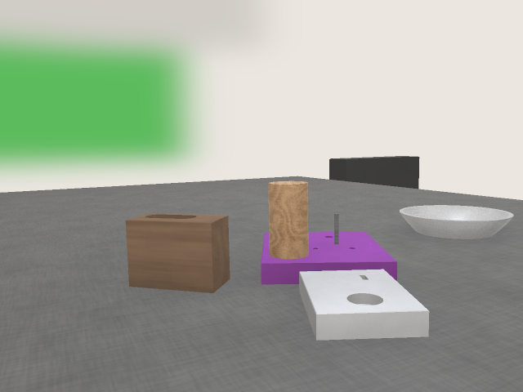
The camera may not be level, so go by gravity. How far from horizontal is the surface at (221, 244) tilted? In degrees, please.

90°

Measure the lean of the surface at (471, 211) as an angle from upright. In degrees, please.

36°

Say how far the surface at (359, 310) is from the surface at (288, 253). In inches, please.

5 inches

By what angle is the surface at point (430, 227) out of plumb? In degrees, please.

40°

